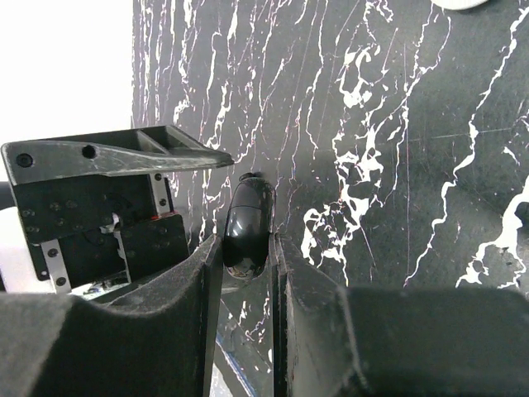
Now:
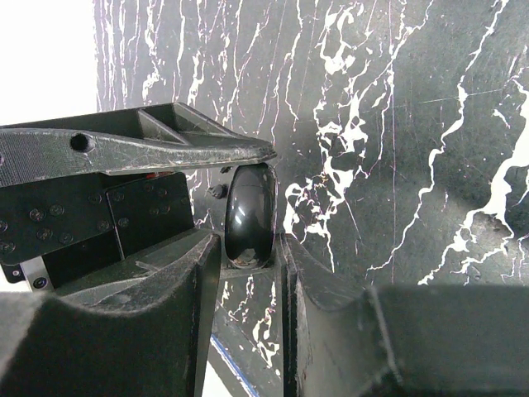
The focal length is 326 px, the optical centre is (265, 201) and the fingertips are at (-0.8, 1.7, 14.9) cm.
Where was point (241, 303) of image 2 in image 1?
[258, 323]
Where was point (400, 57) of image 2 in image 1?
[414, 94]
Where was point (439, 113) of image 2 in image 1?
[451, 148]
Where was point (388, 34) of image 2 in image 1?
[403, 73]
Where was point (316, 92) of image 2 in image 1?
[335, 123]
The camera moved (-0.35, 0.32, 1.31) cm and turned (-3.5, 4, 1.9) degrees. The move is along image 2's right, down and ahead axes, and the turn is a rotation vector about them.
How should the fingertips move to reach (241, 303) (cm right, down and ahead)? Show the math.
Match in image 1: (258, 323)
Lens distortion: small
With the camera's turn undone = (258, 323) rotated by (3.5, -4, -1.9) degrees = (239, 302)
Parallax in x = 239 - 241 = -2 px, too small to triangulate
Estimated depth ≈ 38.4 cm
Right of the camera = (x - centre x) × depth / focal length = (241 - 265) × 38.4 / 326 = -2.8 cm
Down from the camera = (y - centre y) × depth / focal length = (303 - 201) × 38.4 / 326 = 12.0 cm
Offset = (right, down, depth) - fingertips = (-2.8, 12.0, 38.4) - (-0.8, 1.7, 14.9) = (-2.0, 10.3, 23.5) cm
Between the fingers? no
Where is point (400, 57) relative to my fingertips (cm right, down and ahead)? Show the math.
Match in image 1: (414, 94)
Lens distortion: small
With the camera's turn undone = (414, 94) rotated by (3.5, -4, -1.9) degrees = (386, 70)
Parallax in x = 386 - 400 = -14 px
Pixels from centre = 386 - 265 = 121 px
Depth = (focal length × move right - pixels from centre × move ahead) / parallax = (326 × (-0.35) - 121 × 1.31) / (-14) = (-114.1 - 158.51) / (-14) = -272.61 / (-14) = 19.5 cm
Right of the camera ≈ 8.2 cm
Down from the camera ≈ -8.7 cm
Offset = (right, down, depth) - fingertips = (8.2, -8.7, 19.5) - (-0.8, 1.7, 14.9) = (9.0, -10.4, 4.6) cm
Between the fingers? no
